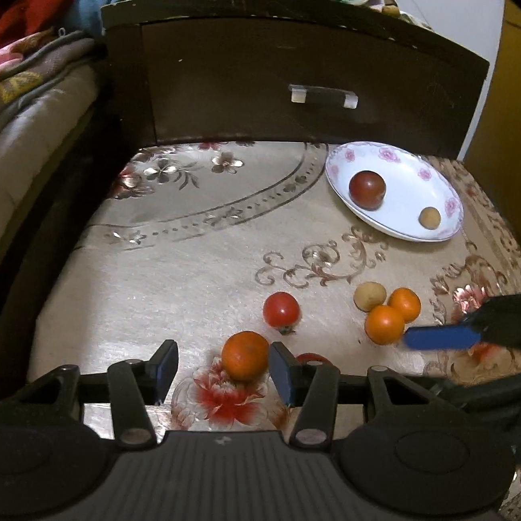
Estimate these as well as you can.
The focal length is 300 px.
Input: Please compute the straight-line distance between the dark red tomato seen at [366, 188] and the white plate seen at [415, 188].
A. 11.0cm
B. 22.8cm
Output: A.
Input: Please compute the straight-line distance between the shiny flowered cloth seen at [160, 288] and the small tan fruit seen at [429, 219].
A. 29.1cm
B. 18.0cm
Output: A.
Input: Please compute the straight-line distance between the lone orange seen at [245, 355] and the bright red tomato seen at [281, 308].
A. 1.9cm
B. 4.6cm
C. 2.9cm
Output: B.
